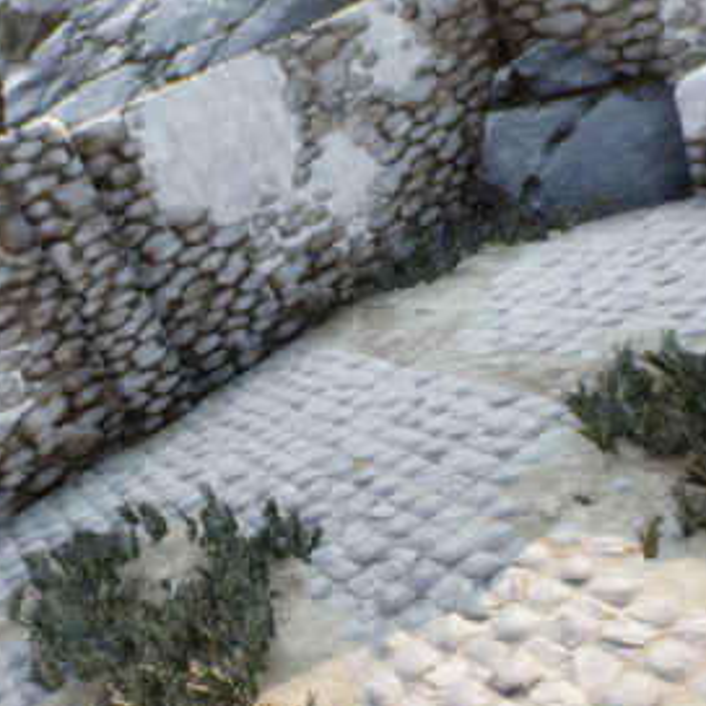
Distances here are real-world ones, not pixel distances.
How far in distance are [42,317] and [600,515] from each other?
5406mm

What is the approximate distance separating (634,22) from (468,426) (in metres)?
5.36

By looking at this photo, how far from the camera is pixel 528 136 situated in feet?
33.0

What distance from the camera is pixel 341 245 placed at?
31.7ft

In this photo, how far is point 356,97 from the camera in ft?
31.3

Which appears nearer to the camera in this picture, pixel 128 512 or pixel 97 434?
pixel 128 512

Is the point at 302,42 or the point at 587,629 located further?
the point at 302,42

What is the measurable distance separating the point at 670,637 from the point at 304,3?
9.97 metres

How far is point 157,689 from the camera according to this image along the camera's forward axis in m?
4.93

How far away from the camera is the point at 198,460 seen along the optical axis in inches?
298

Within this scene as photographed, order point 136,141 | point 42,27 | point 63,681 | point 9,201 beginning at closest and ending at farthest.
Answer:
1. point 63,681
2. point 9,201
3. point 136,141
4. point 42,27

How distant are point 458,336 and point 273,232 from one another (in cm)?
247

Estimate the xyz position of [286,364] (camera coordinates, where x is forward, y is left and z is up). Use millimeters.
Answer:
(8918, 757, -132)

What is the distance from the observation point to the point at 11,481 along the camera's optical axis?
25.7 ft

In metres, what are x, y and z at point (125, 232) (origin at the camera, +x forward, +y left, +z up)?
(8.19, 2.32, 1.21)

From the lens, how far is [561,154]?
9.82m

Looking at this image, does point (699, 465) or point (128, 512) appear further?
point (128, 512)

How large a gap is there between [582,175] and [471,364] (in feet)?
11.1

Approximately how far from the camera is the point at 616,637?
422 cm

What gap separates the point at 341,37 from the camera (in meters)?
9.35

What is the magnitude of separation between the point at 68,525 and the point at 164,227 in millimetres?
3155

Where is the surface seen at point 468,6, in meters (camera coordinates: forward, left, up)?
(10.25, -1.28, 4.07)

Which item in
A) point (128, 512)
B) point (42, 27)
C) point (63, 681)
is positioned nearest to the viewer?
point (63, 681)
